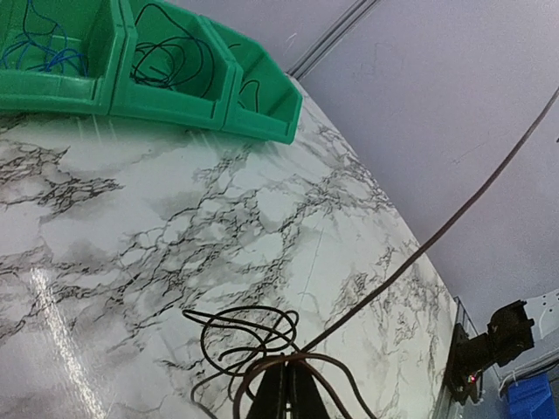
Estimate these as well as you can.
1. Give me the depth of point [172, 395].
Looking through the camera, point [172, 395] is about 0.145 m away.
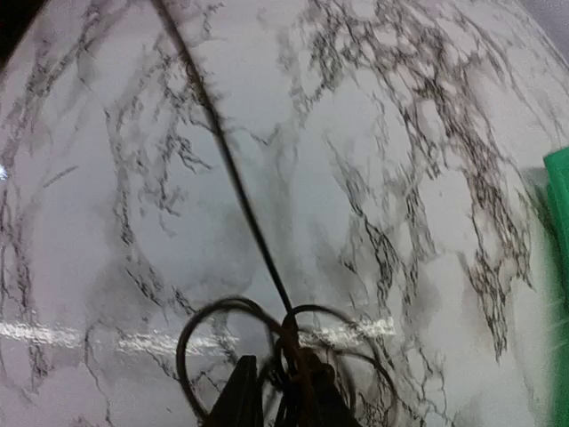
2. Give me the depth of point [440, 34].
Looking through the camera, point [440, 34] is about 0.228 m away.
